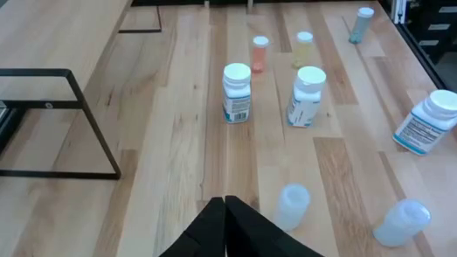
Question: What would you say the width of the cap at (311, 75) is (cm)?
Answer: 3.6

Question: Which is closer: the small pale bluish bottle at (360, 22), the cap at (311, 75)?
Answer: cap

